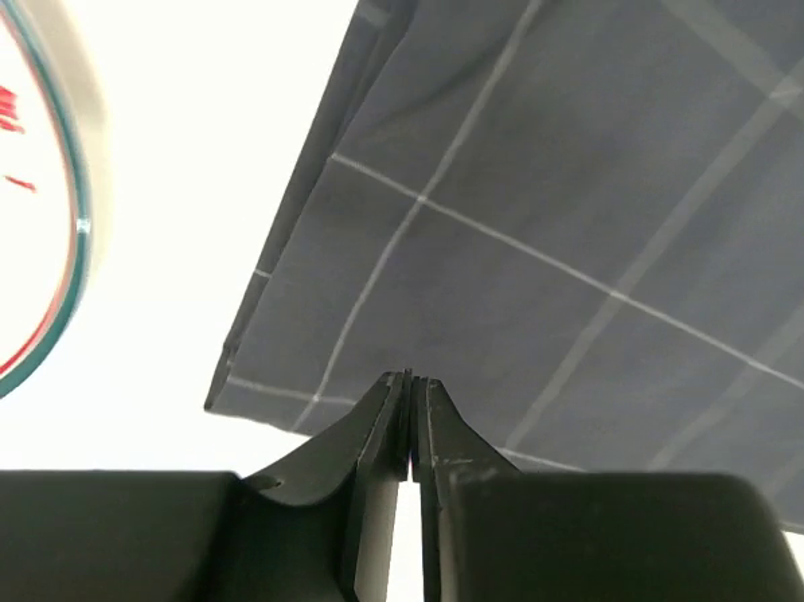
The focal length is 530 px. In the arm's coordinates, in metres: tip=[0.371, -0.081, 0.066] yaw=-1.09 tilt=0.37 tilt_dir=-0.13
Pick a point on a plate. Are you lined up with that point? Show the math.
Plate: pixel (43, 182)
Going straight down, the gripper lands at: (382, 294)
Gap right in the picture: about -0.098 m
Gap up in the picture: about 0.046 m
Picture right, in the arm's axes = (cos(yaw), sin(yaw)) = (cos(-1.09), sin(-1.09)) = (0.462, -0.887)
Picture up, in the arm's axes = (-sin(yaw), cos(yaw)) = (0.887, 0.462)
Move = gap right * picture right + gap up * picture up = -0.098 * (0.462, -0.887) + 0.046 * (0.887, 0.462) = (-0.004, 0.108) m
Goal = tip + move = (0.371, -0.081) + (-0.004, 0.108) = (0.367, 0.027) m
Length of the move = sqrt((-0.004)^2 + 0.108^2) = 0.108 m
Lined up (within 0.02 m)? 0.108 >= 0.02, so no
